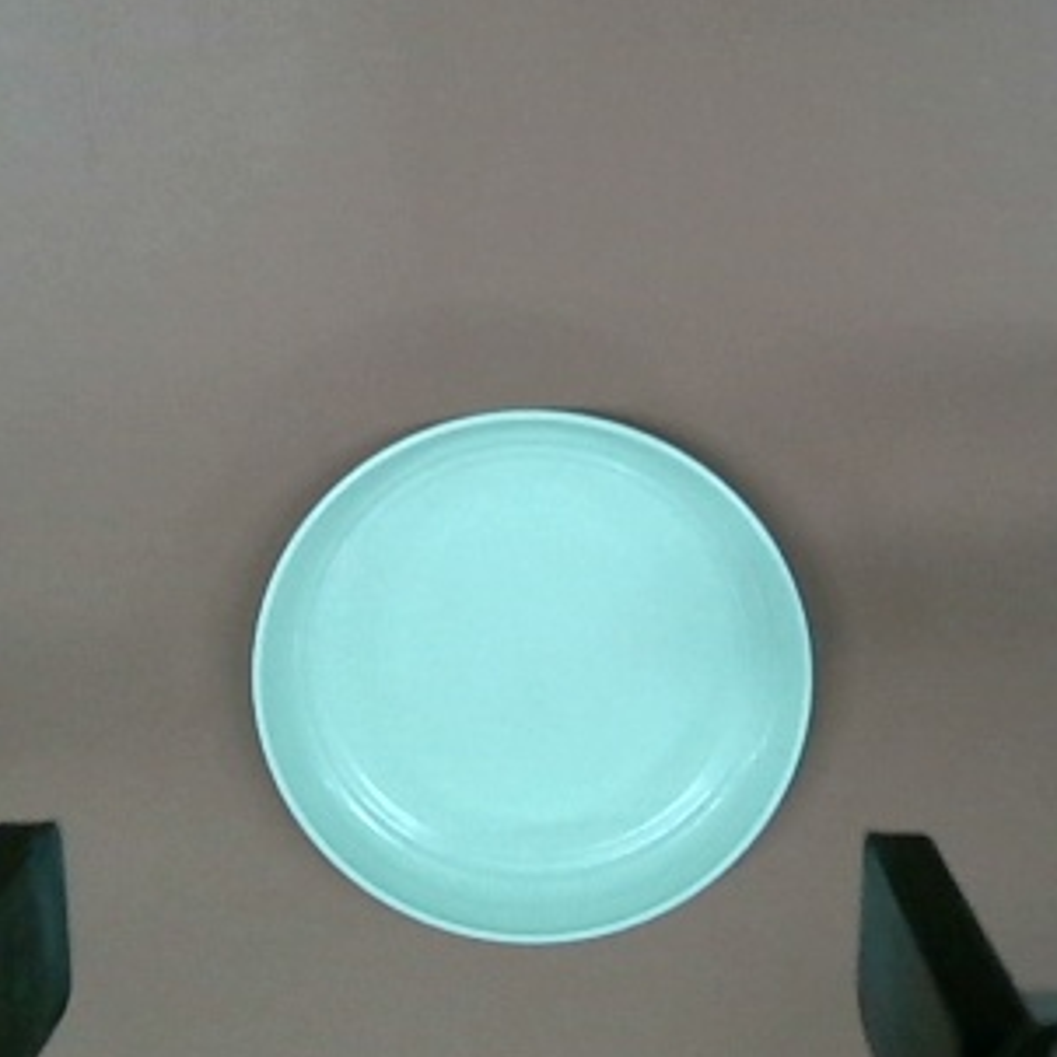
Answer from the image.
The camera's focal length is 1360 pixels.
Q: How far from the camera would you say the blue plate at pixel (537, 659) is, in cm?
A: I'd estimate 50.1 cm.
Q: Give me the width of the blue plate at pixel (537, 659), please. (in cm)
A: Roughly 19.8 cm.
